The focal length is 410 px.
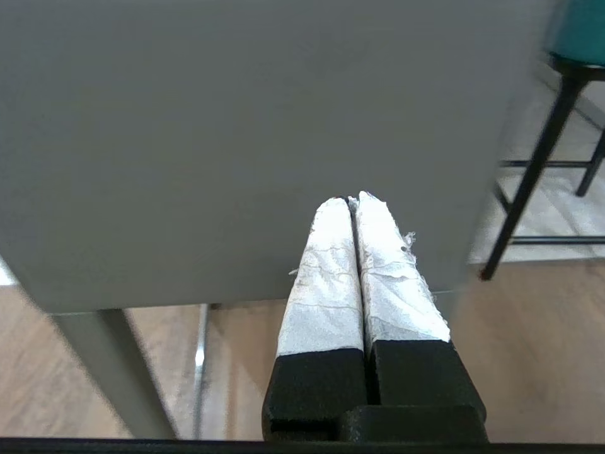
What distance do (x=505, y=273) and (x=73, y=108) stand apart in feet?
3.575

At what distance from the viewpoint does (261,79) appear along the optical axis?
8.53 inches

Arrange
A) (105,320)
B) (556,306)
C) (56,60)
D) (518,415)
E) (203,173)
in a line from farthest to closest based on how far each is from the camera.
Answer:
(556,306) > (518,415) > (105,320) > (203,173) > (56,60)

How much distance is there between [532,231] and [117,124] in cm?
123.4

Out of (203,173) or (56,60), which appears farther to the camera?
(203,173)

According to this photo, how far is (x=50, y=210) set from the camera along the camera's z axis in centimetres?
27.1

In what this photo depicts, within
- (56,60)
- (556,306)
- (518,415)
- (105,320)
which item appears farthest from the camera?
(556,306)

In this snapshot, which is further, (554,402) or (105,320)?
(554,402)

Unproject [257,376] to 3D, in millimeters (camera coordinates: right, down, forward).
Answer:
(-98, 325, 887)

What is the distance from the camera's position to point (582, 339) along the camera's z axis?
0.907 metres

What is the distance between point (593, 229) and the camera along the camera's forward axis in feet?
3.864

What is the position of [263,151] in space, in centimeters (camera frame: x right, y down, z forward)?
(-2.3, -4.5, 24.7)

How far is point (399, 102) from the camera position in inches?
8.91

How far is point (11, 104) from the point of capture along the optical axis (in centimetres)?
22.2

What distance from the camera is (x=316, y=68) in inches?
8.39

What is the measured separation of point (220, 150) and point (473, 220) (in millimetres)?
182

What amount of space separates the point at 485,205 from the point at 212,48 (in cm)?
20.4

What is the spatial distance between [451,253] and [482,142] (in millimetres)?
99

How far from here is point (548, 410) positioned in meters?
0.796

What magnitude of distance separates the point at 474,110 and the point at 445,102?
0.060 ft

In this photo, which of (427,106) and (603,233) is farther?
(603,233)

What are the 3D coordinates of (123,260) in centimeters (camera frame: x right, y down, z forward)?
(-13.3, 2.5, 30.6)

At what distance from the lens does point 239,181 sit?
0.261m
